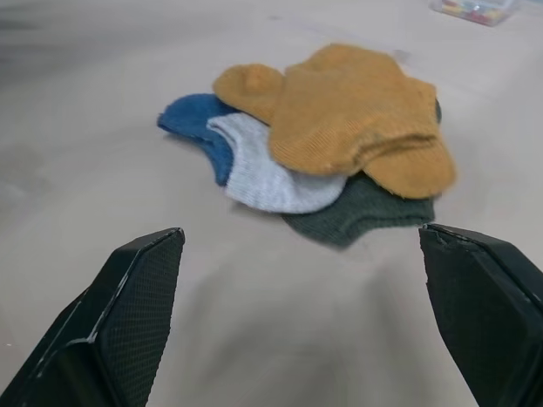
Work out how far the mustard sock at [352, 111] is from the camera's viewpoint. Approx. 0.192 m.
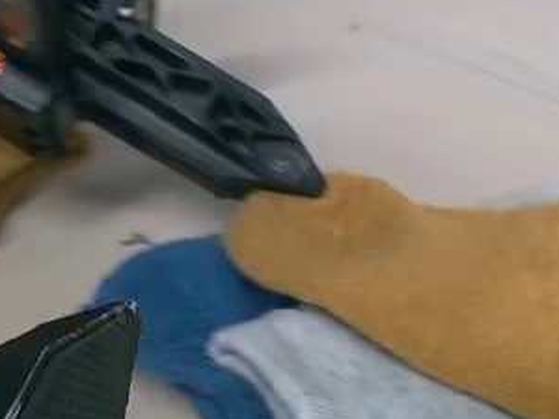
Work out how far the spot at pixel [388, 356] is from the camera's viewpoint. Approx. 0.157 m.
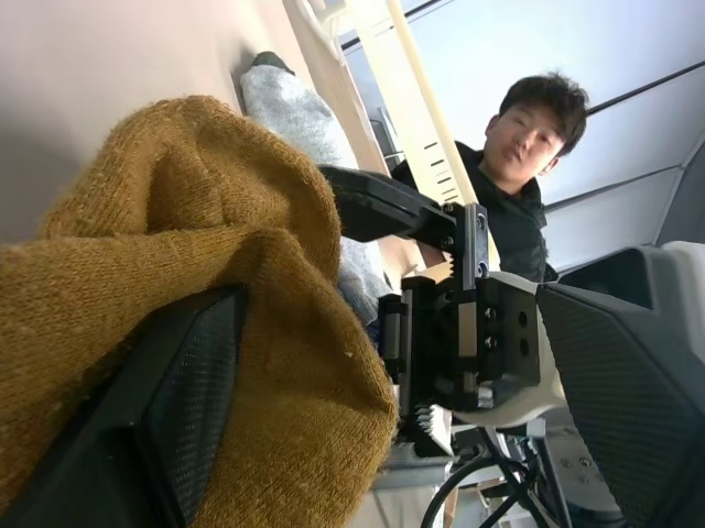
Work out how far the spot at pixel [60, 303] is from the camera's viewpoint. Approx. 0.057 m.
